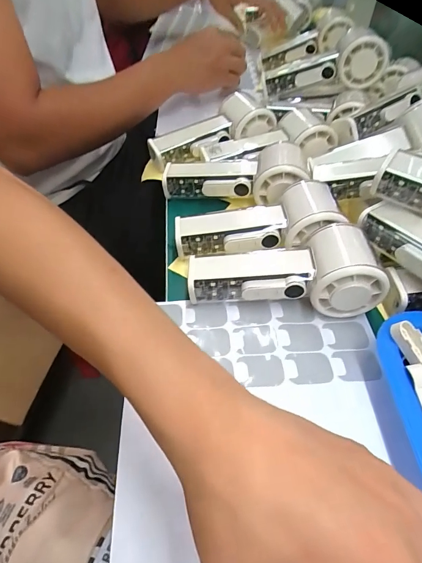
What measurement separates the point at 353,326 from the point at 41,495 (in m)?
0.303

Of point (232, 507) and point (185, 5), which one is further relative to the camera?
point (185, 5)

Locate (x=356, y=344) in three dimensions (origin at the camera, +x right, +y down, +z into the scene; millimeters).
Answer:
(114, 49, 282)

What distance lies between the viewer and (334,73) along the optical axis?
0.454 meters

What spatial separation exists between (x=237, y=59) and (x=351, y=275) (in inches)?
15.69

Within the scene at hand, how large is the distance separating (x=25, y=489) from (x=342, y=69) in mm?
567

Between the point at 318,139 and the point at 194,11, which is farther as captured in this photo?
the point at 194,11

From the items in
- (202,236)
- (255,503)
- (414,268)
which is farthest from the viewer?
(202,236)

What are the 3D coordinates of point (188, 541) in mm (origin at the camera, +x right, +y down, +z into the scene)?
(-12, 144, 198)

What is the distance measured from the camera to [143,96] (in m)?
0.470

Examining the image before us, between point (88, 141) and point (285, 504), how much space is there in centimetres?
44.4

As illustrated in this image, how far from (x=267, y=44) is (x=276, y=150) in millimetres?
497

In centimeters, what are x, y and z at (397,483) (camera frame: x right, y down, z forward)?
(7.6, 8.2, 14.5)

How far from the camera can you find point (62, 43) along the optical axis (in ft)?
1.671

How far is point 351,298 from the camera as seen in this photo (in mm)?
274

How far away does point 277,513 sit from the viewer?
0.125m

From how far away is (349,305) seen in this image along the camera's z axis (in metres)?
0.280

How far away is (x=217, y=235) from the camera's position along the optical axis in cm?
32.0

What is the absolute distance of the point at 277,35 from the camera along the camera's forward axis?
2.379ft

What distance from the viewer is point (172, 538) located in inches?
7.85

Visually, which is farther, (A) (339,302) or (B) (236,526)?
(A) (339,302)

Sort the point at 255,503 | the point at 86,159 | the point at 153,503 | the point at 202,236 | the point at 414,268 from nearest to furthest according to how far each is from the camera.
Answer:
the point at 255,503 → the point at 153,503 → the point at 414,268 → the point at 202,236 → the point at 86,159

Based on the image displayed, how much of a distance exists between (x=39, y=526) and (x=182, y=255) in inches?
9.83
